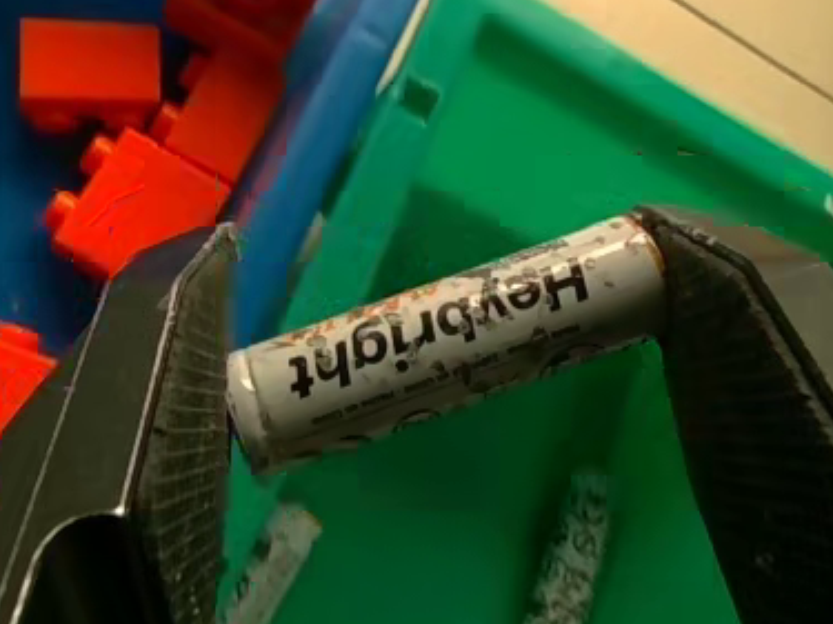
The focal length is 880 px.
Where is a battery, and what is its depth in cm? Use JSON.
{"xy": [374, 369], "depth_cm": 9.4}
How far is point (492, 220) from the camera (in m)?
0.214
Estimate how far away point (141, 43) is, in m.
0.197
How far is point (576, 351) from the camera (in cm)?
9.6
